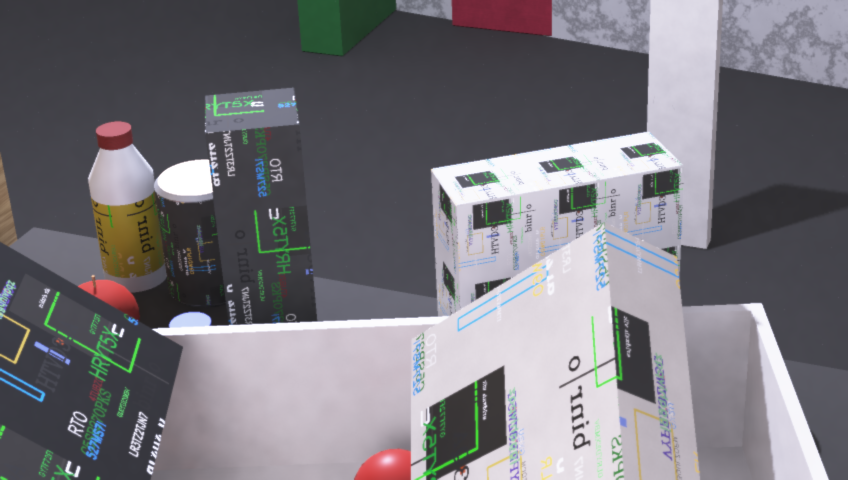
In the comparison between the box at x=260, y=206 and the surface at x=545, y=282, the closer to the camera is the surface at x=545, y=282.
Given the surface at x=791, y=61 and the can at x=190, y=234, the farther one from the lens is the surface at x=791, y=61.
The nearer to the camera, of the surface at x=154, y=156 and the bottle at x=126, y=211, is the bottle at x=126, y=211.
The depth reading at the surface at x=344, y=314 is 4 ft.
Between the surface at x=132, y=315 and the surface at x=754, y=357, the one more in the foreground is the surface at x=754, y=357.
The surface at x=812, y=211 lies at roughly 11 ft from the camera.
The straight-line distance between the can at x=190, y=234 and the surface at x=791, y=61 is 9 ft.
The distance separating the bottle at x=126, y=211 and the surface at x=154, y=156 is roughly 8 ft.
